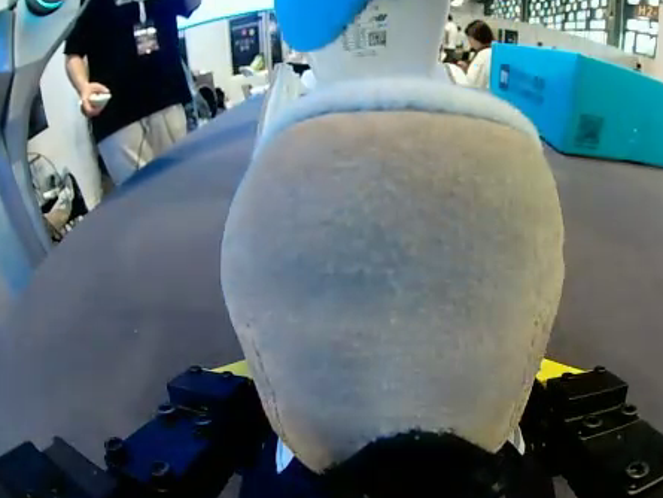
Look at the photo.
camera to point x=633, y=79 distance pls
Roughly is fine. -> Approx. 0.22 meters.
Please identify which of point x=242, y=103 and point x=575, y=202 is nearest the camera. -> Point x=575, y=202.
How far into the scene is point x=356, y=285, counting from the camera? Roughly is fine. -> Approx. 0.05 meters.
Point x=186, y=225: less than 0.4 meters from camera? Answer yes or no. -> Yes.
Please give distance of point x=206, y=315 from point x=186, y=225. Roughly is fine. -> Approx. 0.12 meters.
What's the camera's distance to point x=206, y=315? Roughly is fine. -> Approx. 0.18 meters.
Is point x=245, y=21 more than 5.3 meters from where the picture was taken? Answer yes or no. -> No.
